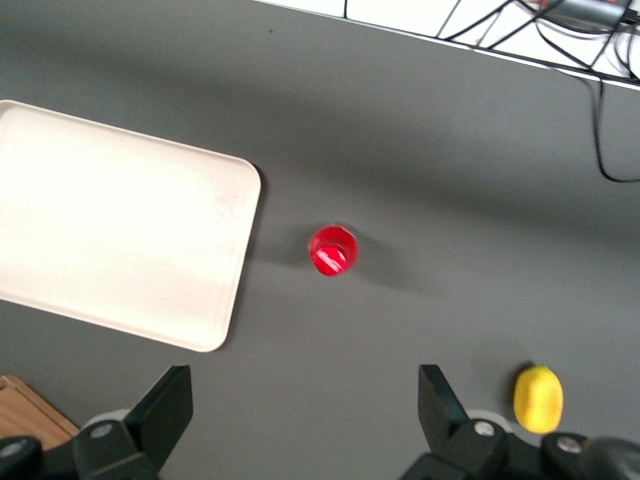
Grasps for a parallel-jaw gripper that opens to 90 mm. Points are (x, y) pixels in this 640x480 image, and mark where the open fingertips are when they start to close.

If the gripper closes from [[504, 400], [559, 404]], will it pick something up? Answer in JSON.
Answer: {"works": true}

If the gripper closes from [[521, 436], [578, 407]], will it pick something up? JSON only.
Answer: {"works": false, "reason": "slips"}

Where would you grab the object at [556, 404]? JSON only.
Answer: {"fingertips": [[504, 408], [559, 375]]}

